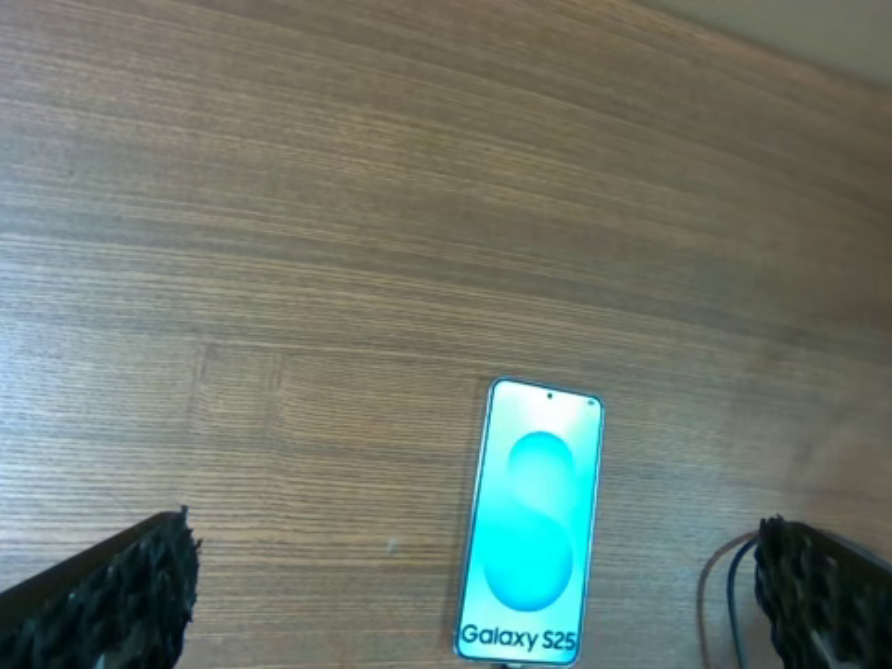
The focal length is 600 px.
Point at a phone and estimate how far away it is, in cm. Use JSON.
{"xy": [521, 612], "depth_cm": 31.5}
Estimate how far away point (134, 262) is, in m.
0.297
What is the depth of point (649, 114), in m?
0.420
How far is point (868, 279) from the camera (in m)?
0.457
